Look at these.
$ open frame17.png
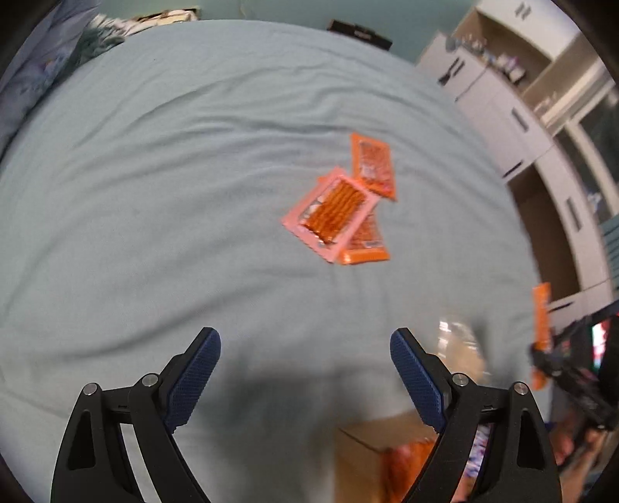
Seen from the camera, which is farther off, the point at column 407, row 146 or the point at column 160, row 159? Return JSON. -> {"answer": "point at column 407, row 146"}
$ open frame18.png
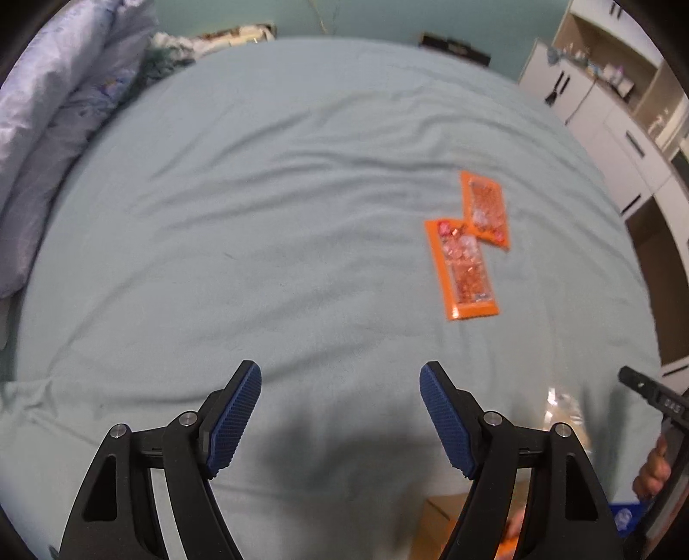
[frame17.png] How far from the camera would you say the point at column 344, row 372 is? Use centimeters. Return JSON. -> {"answer_cm": 20.2}
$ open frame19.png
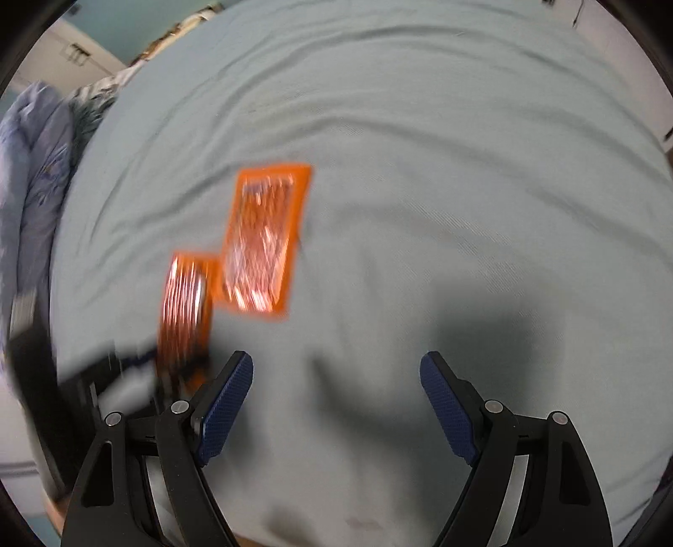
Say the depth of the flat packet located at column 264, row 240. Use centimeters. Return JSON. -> {"answer_cm": 17.1}
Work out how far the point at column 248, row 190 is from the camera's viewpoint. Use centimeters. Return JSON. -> {"answer_cm": 18.1}
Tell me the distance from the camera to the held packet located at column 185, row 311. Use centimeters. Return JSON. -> {"answer_cm": 17.7}
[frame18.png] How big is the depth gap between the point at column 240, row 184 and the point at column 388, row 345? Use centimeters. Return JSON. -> {"answer_cm": 4.8}
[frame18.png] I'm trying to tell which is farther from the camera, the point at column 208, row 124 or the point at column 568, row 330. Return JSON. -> {"answer": "point at column 208, row 124"}
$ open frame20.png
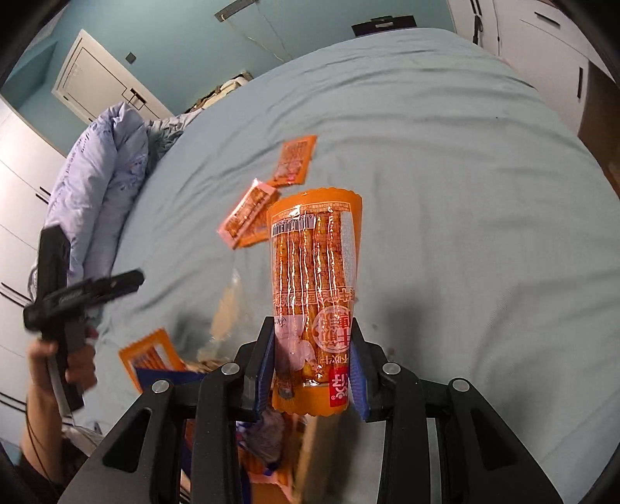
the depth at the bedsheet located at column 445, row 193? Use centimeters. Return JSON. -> {"answer_cm": 22.7}
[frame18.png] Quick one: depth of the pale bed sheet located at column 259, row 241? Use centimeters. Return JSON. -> {"answer_cm": 24.0}
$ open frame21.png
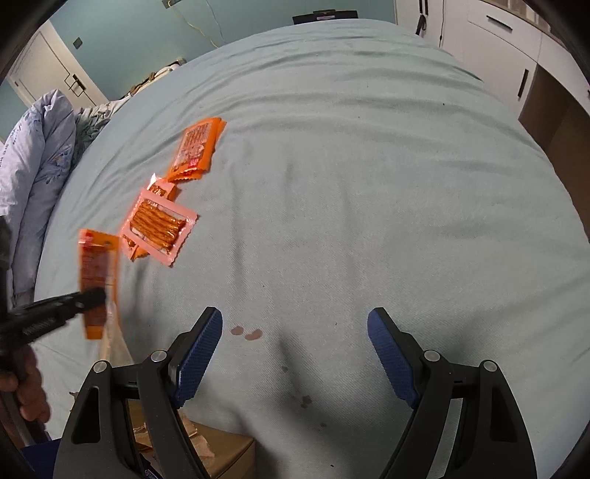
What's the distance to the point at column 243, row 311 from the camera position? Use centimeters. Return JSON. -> {"answer_cm": 17.4}
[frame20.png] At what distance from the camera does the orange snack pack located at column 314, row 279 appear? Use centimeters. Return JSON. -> {"answer_cm": 10.1}
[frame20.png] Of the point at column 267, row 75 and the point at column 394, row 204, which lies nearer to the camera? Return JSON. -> {"answer": "point at column 394, row 204"}
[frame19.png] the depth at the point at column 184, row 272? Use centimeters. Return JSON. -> {"answer_cm": 18.1}
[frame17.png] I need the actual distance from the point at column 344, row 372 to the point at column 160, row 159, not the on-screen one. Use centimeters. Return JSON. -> {"answer_cm": 29.6}
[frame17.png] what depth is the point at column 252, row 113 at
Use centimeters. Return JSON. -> {"answer_cm": 27.3}
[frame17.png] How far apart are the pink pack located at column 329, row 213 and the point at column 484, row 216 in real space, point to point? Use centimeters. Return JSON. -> {"answer_cm": 33.9}
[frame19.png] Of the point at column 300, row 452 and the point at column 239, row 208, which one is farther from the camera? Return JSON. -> {"answer": "point at column 239, row 208"}
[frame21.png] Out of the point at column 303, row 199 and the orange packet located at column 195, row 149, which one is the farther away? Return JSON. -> {"answer": "orange packet located at column 195, row 149"}
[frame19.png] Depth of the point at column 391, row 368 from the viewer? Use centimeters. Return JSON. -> {"answer_cm": 14.7}
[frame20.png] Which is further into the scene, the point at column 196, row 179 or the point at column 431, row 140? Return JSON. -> {"answer": "point at column 196, row 179"}
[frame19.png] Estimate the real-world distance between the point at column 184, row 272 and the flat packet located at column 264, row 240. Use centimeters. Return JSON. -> {"answer_cm": 7.6}
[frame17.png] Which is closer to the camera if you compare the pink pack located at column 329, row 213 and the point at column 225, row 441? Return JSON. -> {"answer": "point at column 225, row 441"}
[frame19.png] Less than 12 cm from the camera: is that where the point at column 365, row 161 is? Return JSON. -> {"answer": false}
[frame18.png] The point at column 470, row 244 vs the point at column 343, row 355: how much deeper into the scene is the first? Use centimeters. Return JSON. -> {"answer_cm": 5.0}
